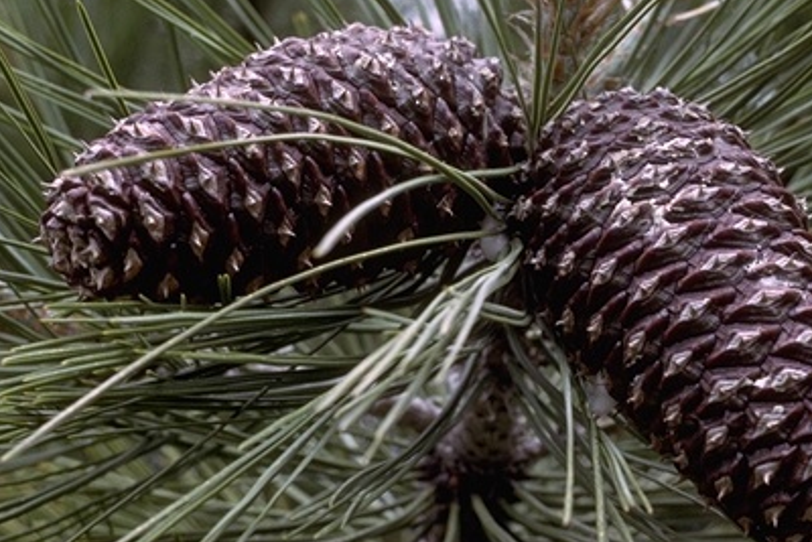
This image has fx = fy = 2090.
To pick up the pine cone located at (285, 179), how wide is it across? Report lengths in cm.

5.0

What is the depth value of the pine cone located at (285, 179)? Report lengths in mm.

427

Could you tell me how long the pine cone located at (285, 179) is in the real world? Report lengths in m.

0.100

